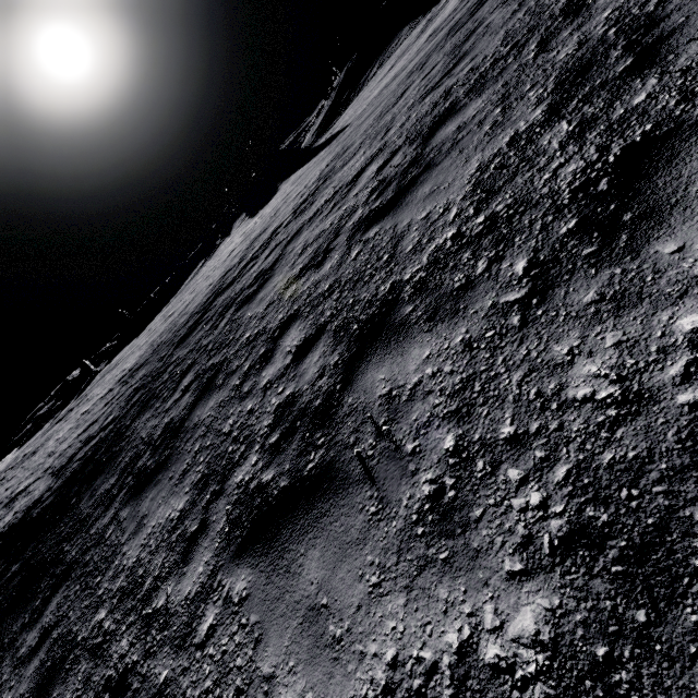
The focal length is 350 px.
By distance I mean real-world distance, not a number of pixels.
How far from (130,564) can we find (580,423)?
5304 millimetres

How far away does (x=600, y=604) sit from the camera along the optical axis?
48.6 inches

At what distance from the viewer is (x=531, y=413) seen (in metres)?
1.79

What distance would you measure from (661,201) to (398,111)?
7.90 meters

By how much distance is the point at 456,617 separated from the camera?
1526 mm

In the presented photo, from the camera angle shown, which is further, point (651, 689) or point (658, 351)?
point (658, 351)

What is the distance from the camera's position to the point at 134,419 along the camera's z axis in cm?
905

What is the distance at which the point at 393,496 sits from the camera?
2.12m

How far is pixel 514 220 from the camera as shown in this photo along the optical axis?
276cm

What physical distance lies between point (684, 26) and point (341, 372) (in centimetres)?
378

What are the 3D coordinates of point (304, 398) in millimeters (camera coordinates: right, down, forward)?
(-452, 508, 3574)

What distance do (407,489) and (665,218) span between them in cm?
205

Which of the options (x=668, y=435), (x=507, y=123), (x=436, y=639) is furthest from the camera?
(x=507, y=123)

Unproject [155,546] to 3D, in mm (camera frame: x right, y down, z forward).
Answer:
(-2308, 2360, 4160)

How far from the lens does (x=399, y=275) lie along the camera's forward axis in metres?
3.57

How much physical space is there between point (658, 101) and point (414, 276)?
6.63ft

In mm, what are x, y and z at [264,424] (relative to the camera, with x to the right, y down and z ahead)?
(-943, 845, 3893)

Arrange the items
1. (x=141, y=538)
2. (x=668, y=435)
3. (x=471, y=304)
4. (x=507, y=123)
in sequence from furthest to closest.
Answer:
(x=141, y=538) > (x=507, y=123) > (x=471, y=304) > (x=668, y=435)

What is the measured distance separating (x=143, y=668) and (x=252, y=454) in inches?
75.5

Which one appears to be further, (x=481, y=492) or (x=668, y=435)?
(x=481, y=492)

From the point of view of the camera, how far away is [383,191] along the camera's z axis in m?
5.49

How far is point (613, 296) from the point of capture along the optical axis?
6.01 ft

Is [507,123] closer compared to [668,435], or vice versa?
[668,435]
